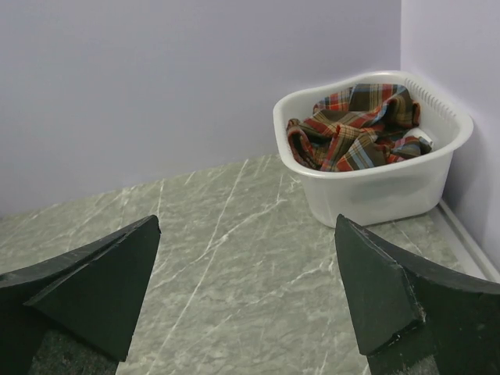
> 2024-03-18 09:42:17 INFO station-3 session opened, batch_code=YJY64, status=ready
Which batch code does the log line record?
The batch code recorded is YJY64.
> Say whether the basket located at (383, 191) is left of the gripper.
No.
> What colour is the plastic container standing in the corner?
The plastic container is white.
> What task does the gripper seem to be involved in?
Handling fabric in a tub
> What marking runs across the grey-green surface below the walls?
Pale, marble-like veins
